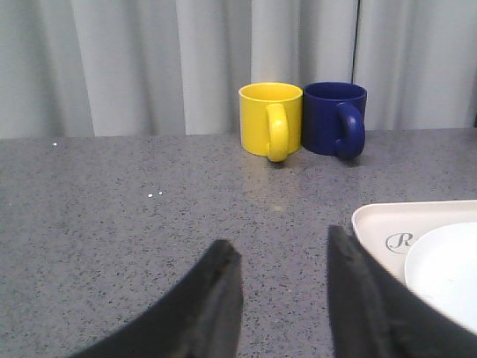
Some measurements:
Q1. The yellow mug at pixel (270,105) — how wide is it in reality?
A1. 8.5 cm

